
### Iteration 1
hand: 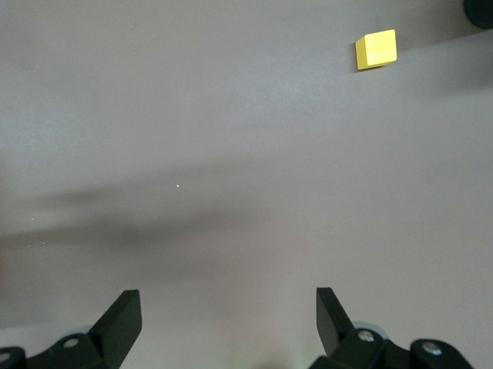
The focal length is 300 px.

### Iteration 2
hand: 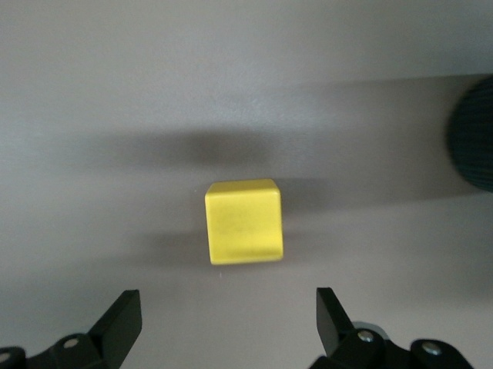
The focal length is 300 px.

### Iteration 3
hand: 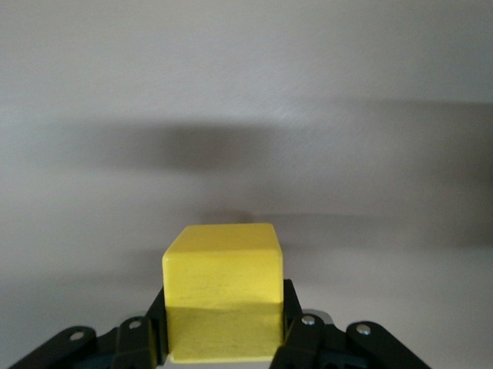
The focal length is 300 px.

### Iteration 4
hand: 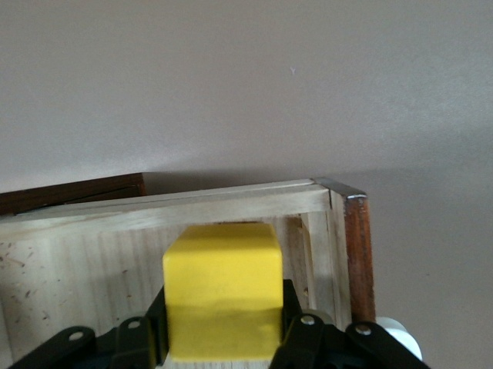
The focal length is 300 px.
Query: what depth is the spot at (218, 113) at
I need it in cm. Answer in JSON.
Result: {"answer_cm": 29.6}
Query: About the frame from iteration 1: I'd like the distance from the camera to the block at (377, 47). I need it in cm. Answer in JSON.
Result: {"answer_cm": 49.1}
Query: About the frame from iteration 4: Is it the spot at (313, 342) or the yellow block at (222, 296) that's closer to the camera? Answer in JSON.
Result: {"answer": "spot at (313, 342)"}
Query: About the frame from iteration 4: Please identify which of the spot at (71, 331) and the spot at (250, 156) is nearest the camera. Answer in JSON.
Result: {"answer": "spot at (71, 331)"}
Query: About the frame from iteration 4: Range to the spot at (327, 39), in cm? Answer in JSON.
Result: {"answer_cm": 27.1}
